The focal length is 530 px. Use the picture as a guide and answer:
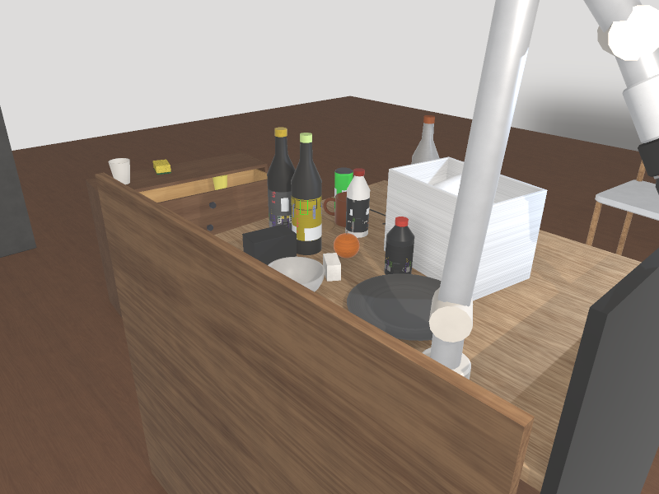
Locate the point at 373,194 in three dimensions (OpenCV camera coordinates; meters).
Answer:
(0.146, -0.173, 1.749)

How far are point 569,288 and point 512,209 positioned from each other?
0.846 ft

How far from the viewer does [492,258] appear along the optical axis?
1.131m

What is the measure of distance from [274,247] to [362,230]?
298mm

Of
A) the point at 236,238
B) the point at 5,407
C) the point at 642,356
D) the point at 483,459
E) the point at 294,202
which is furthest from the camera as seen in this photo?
the point at 5,407

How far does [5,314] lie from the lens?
2.354 m

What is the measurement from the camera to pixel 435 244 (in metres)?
1.199

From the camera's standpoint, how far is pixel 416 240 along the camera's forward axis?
1.252 m

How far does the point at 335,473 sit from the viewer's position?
2.601ft

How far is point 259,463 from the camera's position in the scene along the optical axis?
98.8cm

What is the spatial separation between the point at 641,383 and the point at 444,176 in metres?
0.682

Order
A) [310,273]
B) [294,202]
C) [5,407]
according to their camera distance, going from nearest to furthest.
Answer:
[310,273]
[294,202]
[5,407]

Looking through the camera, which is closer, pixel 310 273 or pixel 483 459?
pixel 483 459

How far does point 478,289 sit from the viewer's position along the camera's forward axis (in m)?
1.146

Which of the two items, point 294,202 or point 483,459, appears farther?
point 294,202

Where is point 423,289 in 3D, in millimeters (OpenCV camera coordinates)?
(211, 95, 1180)

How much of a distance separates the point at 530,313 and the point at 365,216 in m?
0.502

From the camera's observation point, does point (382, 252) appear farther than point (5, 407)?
No

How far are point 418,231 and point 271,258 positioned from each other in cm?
35.2

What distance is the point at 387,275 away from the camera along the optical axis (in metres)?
1.220

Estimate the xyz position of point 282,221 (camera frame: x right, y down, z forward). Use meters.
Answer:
(-0.122, -0.065, 1.359)

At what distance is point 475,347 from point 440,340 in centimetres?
16.6

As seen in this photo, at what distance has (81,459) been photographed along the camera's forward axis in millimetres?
1631
